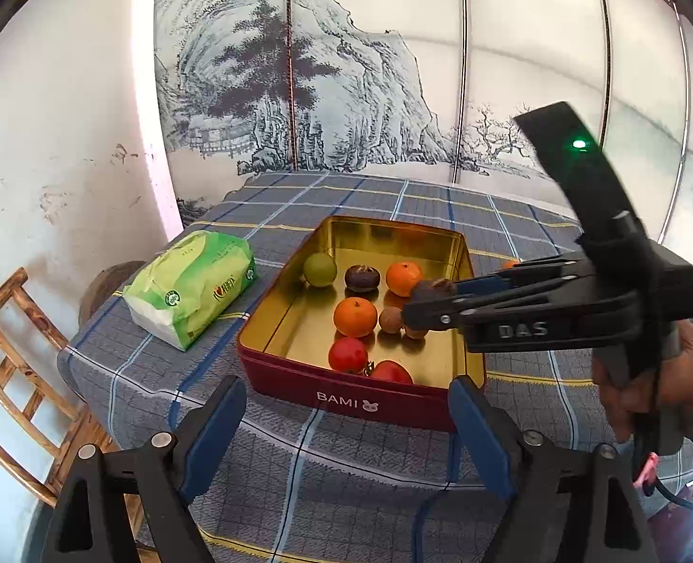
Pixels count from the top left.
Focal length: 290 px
* **pixel x=310, y=222 distance from lens:** 0.478 meters
* **Distance (pixel x=246, y=534, pixel x=310, y=222):** 0.436 meters
* **pixel x=304, y=540 distance to camera:** 0.136 meters
* **depth to pixel x=246, y=534:** 0.145 meters
* **point-to-point distance pixel x=387, y=109–pixel x=459, y=63:** 0.265 meters
* **pixel x=209, y=348 distance from lens:** 0.240 meters
* **pixel x=209, y=348 → pixel x=304, y=540 length:** 0.180 meters
